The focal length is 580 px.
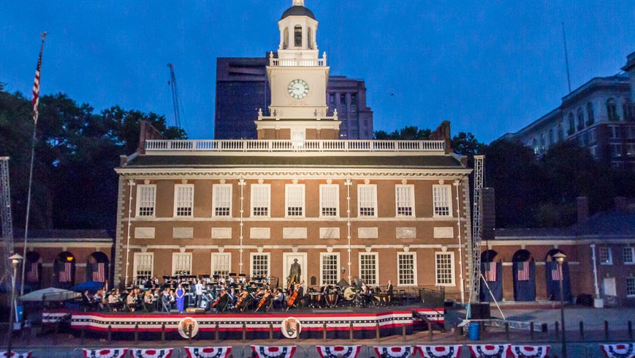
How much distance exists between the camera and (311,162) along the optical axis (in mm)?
37546

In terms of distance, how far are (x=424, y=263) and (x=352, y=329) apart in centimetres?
1169

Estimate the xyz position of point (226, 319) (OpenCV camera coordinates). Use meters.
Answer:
(-4.03, 6.16, 25.71)

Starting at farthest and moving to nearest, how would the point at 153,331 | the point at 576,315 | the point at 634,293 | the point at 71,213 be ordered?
the point at 71,213, the point at 634,293, the point at 576,315, the point at 153,331

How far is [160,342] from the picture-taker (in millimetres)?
24908

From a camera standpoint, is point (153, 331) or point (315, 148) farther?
point (315, 148)

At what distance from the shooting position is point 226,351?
59.2ft

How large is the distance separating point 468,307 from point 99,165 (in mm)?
39789

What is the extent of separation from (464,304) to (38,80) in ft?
89.3

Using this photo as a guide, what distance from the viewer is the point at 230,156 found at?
127ft

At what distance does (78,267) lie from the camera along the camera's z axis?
38199 mm

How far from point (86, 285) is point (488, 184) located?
44074 mm

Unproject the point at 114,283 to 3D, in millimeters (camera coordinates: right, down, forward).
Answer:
(-12409, 6376, 35263)

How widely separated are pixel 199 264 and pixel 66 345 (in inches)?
473

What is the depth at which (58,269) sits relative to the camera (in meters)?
38.6

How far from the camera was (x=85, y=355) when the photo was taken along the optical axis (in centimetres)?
1669

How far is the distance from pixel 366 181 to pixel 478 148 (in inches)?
1280

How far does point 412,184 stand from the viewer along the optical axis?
37.3m

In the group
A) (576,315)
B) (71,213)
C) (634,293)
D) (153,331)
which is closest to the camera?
(153,331)

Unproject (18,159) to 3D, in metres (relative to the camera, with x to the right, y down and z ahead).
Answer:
(-17.63, -1.16, 33.49)

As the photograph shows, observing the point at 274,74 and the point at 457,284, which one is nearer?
the point at 457,284

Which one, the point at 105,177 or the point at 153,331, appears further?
the point at 105,177

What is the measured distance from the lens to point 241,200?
36181 mm
